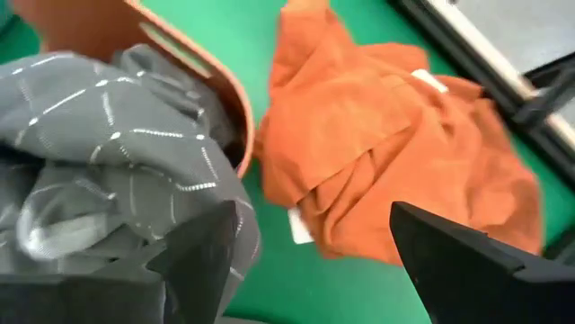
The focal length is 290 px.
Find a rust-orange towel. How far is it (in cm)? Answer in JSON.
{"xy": [372, 139], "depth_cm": 24.6}
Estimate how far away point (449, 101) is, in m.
0.260
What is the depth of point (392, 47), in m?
0.276
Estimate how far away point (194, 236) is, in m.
0.075
